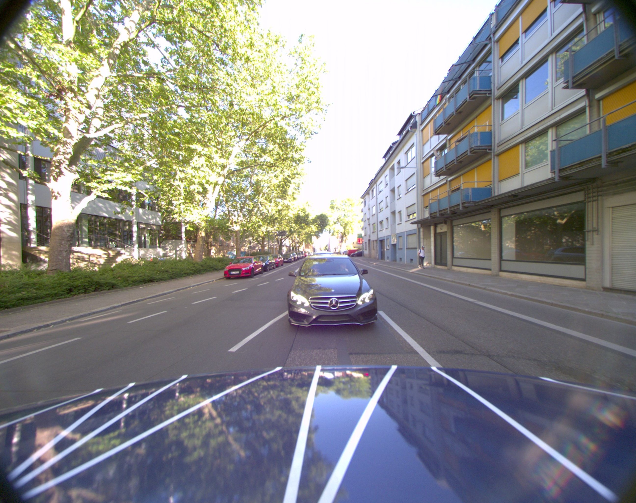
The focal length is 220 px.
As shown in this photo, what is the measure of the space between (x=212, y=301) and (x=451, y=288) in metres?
9.90

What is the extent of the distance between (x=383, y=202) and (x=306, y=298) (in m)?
29.6

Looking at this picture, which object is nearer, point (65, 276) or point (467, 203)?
point (65, 276)

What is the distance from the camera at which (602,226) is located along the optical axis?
6923 millimetres

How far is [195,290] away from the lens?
1104 cm

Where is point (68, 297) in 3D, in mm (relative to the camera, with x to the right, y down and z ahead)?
(-8752, 1522, 7780)

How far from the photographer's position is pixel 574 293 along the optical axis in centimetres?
743

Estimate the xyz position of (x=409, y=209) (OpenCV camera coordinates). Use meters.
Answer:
(8.97, -4.40, 22.19)

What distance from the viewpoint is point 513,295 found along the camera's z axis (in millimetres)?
7717

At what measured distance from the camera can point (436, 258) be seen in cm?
1711

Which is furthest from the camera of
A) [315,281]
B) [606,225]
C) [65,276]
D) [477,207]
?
[477,207]

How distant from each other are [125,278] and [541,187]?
1718 cm

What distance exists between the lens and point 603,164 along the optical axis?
569 centimetres

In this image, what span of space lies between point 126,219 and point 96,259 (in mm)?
11375

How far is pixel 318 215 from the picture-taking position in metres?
49.3

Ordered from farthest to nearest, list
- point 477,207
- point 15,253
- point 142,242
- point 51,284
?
point 142,242
point 15,253
point 477,207
point 51,284

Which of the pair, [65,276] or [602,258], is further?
[65,276]

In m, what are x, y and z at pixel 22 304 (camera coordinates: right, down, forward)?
(-8.70, 1.47, 6.55)

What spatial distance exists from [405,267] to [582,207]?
1254cm

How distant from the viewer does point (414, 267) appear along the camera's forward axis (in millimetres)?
19412

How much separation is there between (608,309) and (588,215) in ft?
11.0

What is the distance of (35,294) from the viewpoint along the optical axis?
23.1ft

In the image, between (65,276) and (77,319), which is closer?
(77,319)
